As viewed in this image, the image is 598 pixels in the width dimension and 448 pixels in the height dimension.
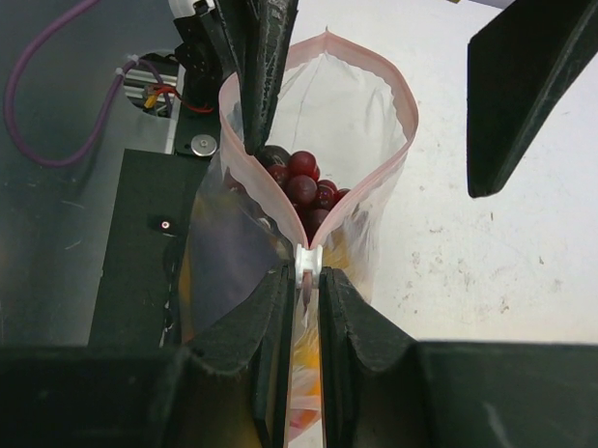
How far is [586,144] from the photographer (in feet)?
2.15

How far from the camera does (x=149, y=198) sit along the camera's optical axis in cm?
47.3

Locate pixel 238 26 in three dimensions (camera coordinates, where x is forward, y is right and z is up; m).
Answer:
(0.142, -0.021, 0.067)

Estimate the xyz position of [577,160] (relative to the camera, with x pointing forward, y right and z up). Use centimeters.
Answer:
(63.9, 43.9, 10.0)

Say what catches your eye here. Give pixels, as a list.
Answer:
- narrow pink zipper (412, 121)

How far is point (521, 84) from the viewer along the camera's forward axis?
15.0 cm

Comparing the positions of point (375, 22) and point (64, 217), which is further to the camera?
point (375, 22)

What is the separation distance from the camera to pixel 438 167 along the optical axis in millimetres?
578

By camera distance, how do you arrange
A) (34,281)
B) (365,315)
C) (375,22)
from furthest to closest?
(375,22), (34,281), (365,315)

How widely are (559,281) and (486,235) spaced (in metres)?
0.12

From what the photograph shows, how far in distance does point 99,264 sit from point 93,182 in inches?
3.69

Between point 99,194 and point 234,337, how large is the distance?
17.38 inches

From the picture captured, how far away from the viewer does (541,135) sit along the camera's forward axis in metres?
0.64

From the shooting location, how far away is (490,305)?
531mm

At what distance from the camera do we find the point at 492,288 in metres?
0.54

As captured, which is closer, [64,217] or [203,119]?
[64,217]

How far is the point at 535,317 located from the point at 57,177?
607 mm

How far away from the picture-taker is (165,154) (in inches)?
19.41
